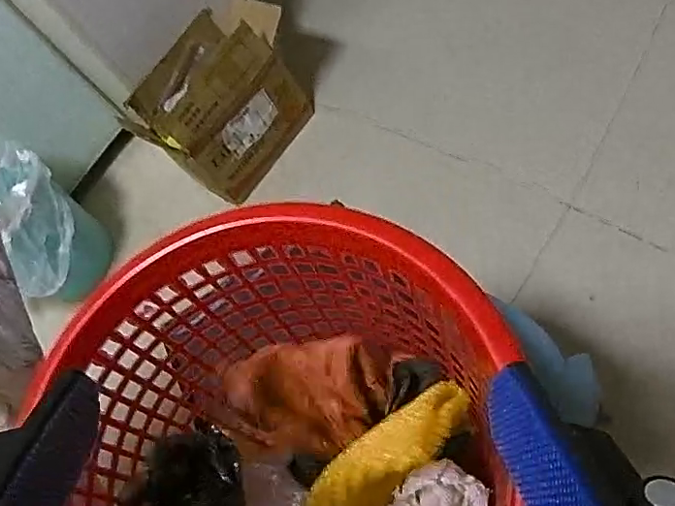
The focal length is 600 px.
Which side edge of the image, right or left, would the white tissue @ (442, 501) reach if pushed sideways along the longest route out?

left

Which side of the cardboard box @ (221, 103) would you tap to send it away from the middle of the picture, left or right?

right

